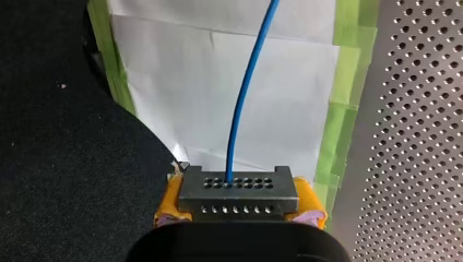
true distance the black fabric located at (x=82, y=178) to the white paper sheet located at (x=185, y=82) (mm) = 236
